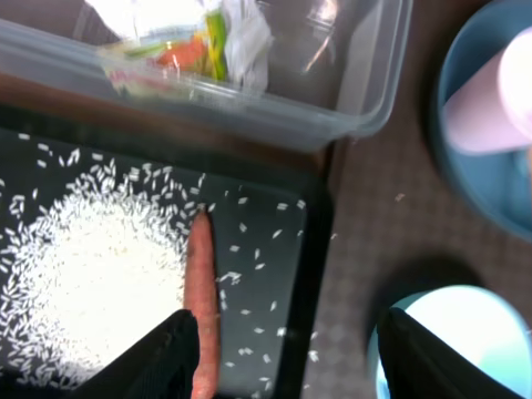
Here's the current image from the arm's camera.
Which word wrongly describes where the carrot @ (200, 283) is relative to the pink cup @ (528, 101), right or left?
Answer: right
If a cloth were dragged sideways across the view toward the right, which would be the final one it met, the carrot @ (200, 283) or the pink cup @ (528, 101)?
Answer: the pink cup
